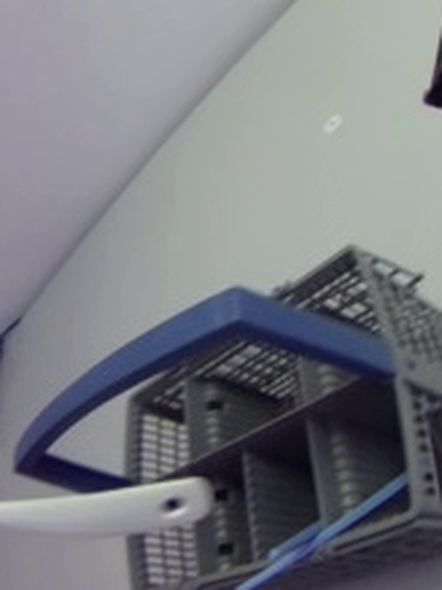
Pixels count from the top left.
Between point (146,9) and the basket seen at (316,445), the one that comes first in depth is the basket seen at (316,445).
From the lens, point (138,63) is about 786mm away.
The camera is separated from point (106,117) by 839mm.
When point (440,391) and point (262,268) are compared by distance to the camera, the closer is point (440,391).
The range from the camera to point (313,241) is 532mm.
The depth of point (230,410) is 411mm.
